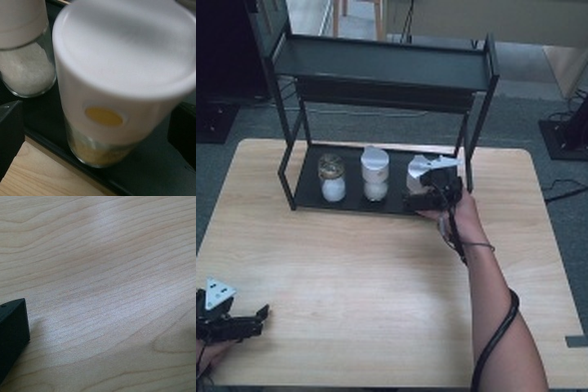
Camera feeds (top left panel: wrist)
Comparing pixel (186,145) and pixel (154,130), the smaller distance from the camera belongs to pixel (186,145).
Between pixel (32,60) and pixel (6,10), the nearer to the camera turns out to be pixel (6,10).
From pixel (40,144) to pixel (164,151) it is 4.8 inches.
